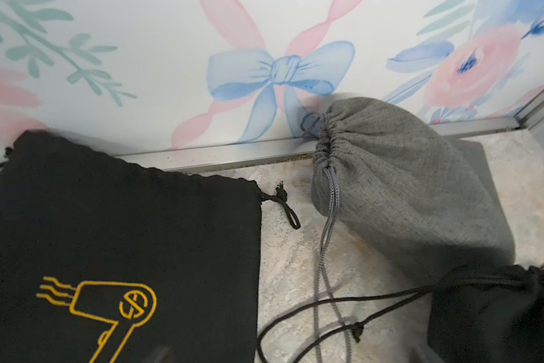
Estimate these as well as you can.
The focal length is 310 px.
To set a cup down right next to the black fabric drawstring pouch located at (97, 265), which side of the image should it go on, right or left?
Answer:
left
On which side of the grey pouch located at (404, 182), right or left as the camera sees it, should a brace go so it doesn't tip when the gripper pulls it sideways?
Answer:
left
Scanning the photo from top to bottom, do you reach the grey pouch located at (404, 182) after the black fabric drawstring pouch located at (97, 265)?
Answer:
no
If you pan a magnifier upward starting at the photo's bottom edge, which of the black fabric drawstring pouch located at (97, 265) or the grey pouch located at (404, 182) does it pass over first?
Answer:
the black fabric drawstring pouch
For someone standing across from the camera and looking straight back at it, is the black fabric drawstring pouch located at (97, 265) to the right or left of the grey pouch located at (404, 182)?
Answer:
right
